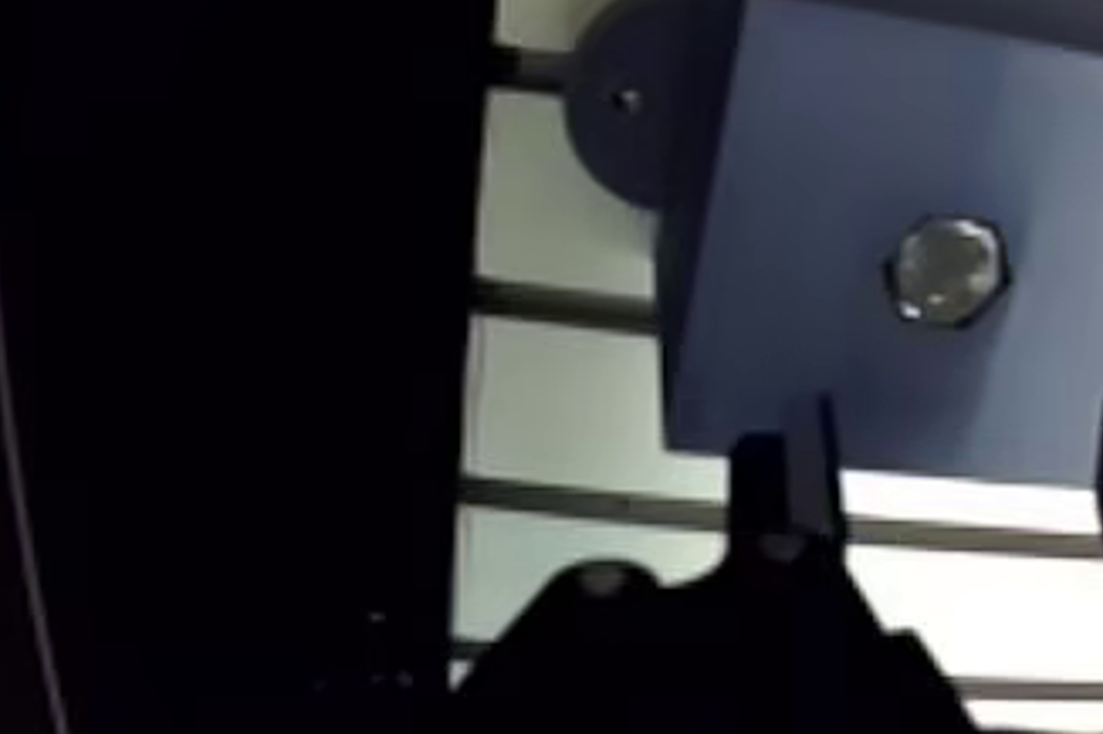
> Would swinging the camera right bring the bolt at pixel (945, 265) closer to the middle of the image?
Yes.
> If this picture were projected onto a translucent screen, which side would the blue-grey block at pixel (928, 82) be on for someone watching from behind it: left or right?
Left.
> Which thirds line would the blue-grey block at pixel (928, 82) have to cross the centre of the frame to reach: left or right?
Left.
